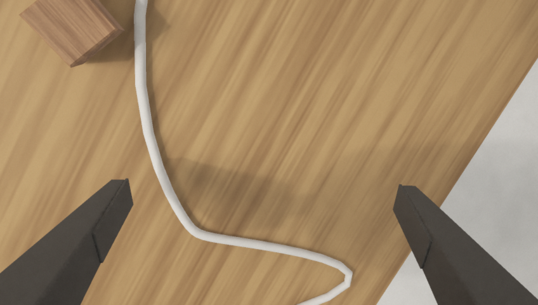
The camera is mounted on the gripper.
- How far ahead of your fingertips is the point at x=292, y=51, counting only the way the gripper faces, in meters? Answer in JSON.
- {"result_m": 0.051}
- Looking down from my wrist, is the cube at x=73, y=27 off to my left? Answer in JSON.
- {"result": true}
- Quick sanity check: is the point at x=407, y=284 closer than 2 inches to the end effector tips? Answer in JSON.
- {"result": false}
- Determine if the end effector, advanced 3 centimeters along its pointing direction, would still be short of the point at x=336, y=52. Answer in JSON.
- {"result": true}
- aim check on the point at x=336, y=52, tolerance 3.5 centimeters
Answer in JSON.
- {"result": false}
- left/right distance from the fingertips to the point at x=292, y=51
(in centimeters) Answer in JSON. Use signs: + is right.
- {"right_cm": 1.3}
